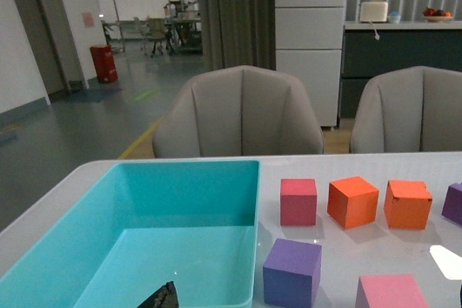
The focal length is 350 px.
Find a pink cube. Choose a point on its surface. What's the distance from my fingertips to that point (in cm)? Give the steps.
Where the fingertips would meet: at (308, 279), depth ~ 10.2 cm
Pink cube: at (298, 192), depth ~ 55.3 cm
Forward = object depth - fingertip depth = 55.3 - 10.2 = 45.1 cm
Right of the fingertips ~ 2.4 cm
Down from the fingertips ~ -4.3 cm
Distance = sqrt(forward**2 + right**2 + down**2) = sqrt(45.1**2 + 2.4**2 + (-4.3)**2) = 45.4 cm
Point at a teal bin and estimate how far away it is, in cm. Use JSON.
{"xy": [157, 223], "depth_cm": 58.9}
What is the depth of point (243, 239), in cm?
54.8
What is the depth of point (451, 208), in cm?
57.7
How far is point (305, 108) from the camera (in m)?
0.96
